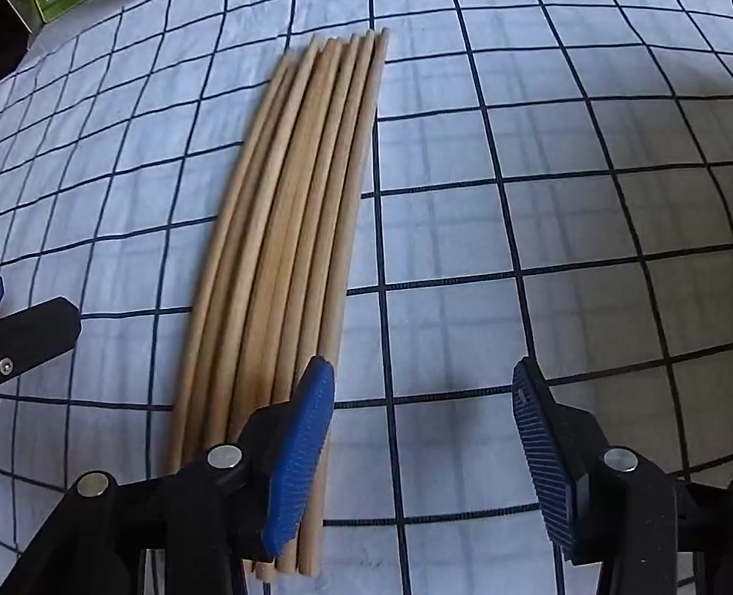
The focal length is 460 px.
Depth reading at the spot at (546, 141)? (in centimetres) Format: JSON
Answer:
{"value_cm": 17}
Camera distance of the spot at (283, 463)? (in centimetres) Format: JSON
Answer:
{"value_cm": 8}
Tell me the distance from the viewpoint to the spot at (207, 495). (in centimetres) Format: JSON
Answer:
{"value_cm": 7}
Work out how far the spot at (387, 431) is from the camera's viewpoint. (in centimetres) Format: JSON
Answer:
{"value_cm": 14}
Would you say the spot at (42, 218) or the spot at (63, 327) is farther from the camera? Format: JSON
Answer:
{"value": "spot at (42, 218)"}
What distance separates the spot at (140, 177) from the camera? (in centimetres) Format: JSON
Answer:
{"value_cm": 20}
What is the true 3D distance from the spot at (387, 431) to the spot at (207, 495)? (in centimetres) Format: JSON
Answer:
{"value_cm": 8}
